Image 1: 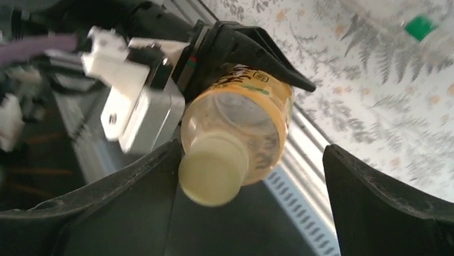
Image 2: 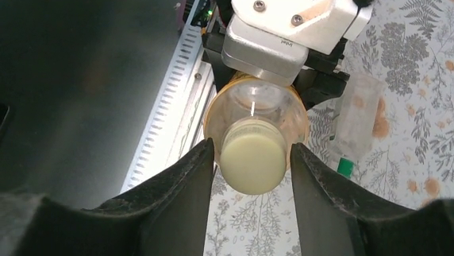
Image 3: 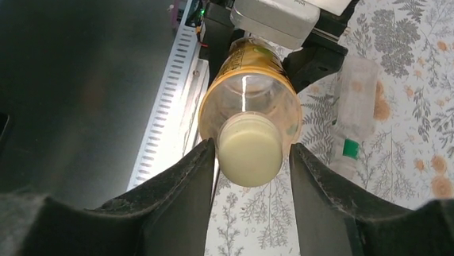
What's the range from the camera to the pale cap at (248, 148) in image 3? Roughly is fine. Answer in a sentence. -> It's 0.14m away.
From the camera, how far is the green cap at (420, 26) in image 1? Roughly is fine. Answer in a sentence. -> That's 0.37m.
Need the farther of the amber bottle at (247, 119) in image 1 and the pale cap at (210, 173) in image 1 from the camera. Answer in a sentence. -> That's the amber bottle.
